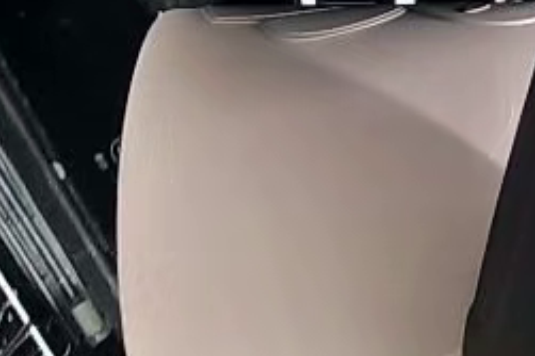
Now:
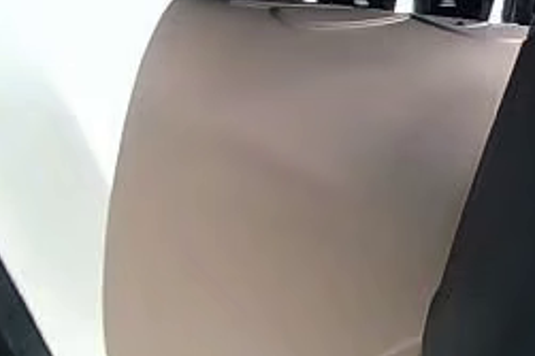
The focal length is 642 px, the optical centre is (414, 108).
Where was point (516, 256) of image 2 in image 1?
on the gripper
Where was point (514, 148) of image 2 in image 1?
on the gripper
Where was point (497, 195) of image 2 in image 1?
on the gripper
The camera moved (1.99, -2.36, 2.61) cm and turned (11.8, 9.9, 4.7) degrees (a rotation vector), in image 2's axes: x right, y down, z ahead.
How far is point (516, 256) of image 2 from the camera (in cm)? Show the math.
Same point in image 1: it moves with the camera, so can't triangulate
Depth by eye ≈ 7.0 cm
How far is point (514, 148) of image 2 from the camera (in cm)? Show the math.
Same point in image 1: it moves with the camera, so can't triangulate
Depth by eye ≈ 7.1 cm
